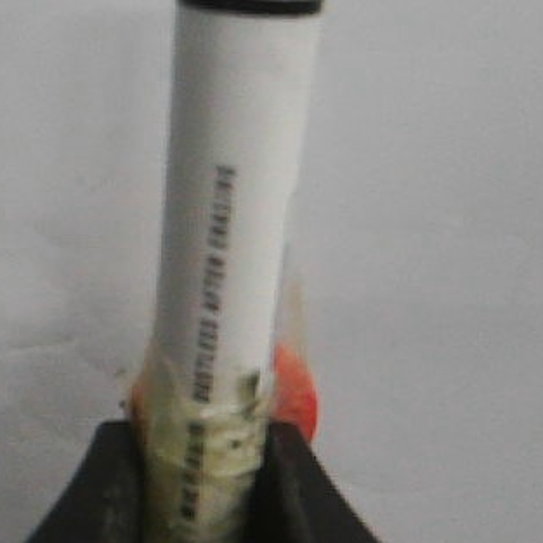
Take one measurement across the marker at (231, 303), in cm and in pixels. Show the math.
Real span ≈ 1.3 cm
Opposite edges: (156, 296), (276, 308)
Span in pixels = √((276 − 156)² + (308 − 296)²) = 121 px
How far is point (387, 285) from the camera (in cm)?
19.2
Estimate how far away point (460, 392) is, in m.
0.206
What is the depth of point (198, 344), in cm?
9.0
